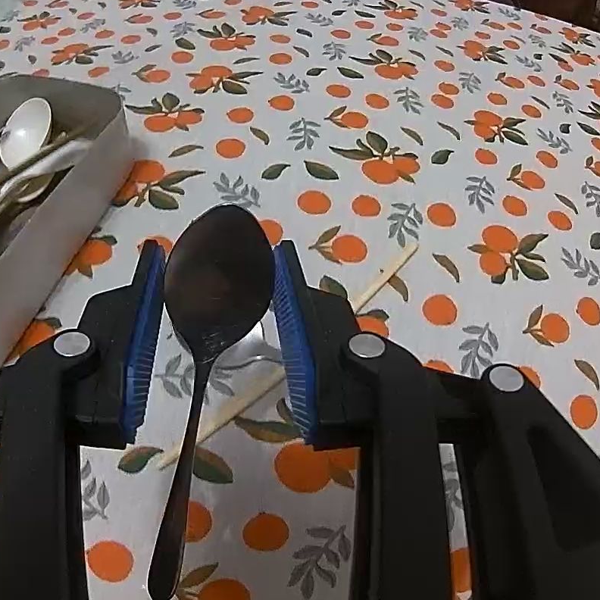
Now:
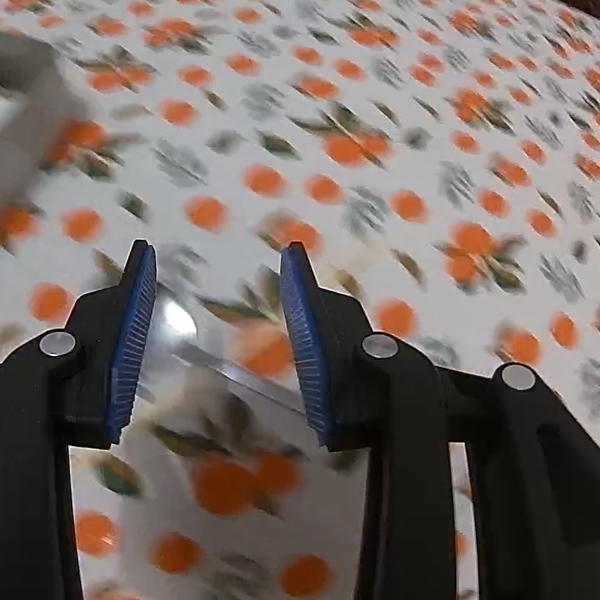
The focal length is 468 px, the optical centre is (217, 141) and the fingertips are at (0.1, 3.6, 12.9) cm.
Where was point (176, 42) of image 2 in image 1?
[219, 86]
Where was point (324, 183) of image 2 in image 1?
[366, 201]
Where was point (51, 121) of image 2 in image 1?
[115, 160]
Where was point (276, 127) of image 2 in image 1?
[318, 155]
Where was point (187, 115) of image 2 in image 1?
[238, 149]
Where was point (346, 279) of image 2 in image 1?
[395, 280]
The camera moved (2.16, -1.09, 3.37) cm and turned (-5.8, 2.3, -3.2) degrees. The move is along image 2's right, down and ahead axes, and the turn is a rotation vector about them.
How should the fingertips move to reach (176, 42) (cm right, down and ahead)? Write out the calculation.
Match in image 1: (219, 86)
Lens distortion: small
Corrected for the turn = (219, 86) rotated by (5.8, -2.3, 3.2) degrees = (205, 37)
Shift in x = 205 - 176 = 29 px
Pixels from centre = 205 - 217 = -12 px
Depth = (focal length × move right - pixels from centre × move ahead) / shift = (468 × 2.16 - (-12) × 3.37) / 29 = (1010.88 - (-40.44)) / 29 = 1051.32 / 29 = 36.3 cm
Right of the camera = (x - centre x) × depth / focal length = (176 - 217) × 36.3 / 468 = -3.2 cm
Down from the camera = (y - centre y) × depth / focal length = (42 - 141) × 36.3 / 468 = -7.7 cm
Offset = (right, down, depth) - fingertips = (-3.2, -7.7, 36.3) - (0.1, 3.6, 12.9) = (-3.3, -11.3, 23.4) cm
Between the fingers? no
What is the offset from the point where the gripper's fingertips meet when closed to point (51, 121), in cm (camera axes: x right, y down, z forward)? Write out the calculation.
Match in image 1: (115, 160)
Lens distortion: too large to triangulate
Depth by eye ≈ 26.6 cm
Right of the camera ≈ -9.9 cm
Down from the camera ≈ -1.2 cm
Offset = (right, down, depth) - fingertips = (-9.9, -1.2, 26.6) - (0.1, 3.6, 12.9) = (-10.0, -4.8, 13.7) cm
Between the fingers? no
